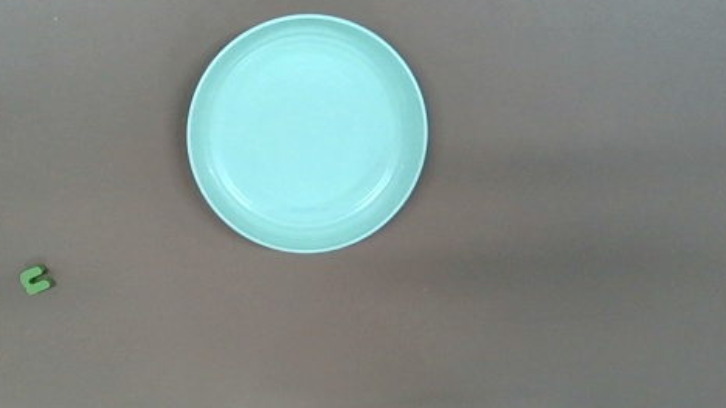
**Question:** Could you tell me whether the blue plate @ [307, 115] would fit into a gap 50 cm wide?
[A] Yes [B] No
**Answer:** [A] Yes

**Question:** Depth to the blue plate @ [307, 115], please.
[A] 102.3 cm [B] 204.6 cm [C] 25.6 cm [D] 51.2 cm
**Answer:** [D] 51.2 cm

